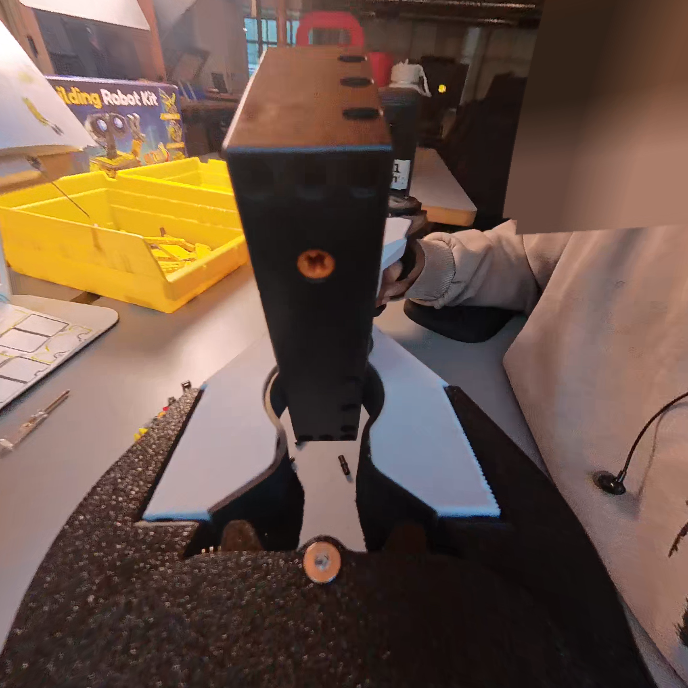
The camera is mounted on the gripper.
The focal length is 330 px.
point-to-point distance the small black pin at <344, 465>–the tall black block at <313, 228>: 8.9 in
est. distance point <684, 280> to the instruction sheet at <7, 354>: 21.6 in
the grey table at <154, 367> camera range: 12.8 in
the orange screw-like cap at <316, 264> distance from lens: 2.5 in
viewer distance to the small black pin at <344, 465>: 9.9 in
